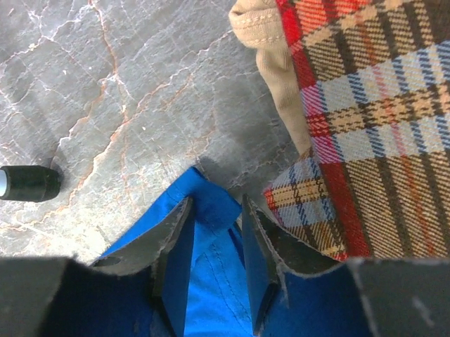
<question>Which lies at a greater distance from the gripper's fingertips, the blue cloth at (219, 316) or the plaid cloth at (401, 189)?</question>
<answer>plaid cloth</answer>
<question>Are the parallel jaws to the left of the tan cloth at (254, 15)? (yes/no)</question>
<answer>Yes</answer>
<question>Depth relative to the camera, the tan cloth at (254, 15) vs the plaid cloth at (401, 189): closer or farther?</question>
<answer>farther</answer>
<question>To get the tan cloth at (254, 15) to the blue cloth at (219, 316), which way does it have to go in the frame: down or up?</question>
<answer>down</answer>
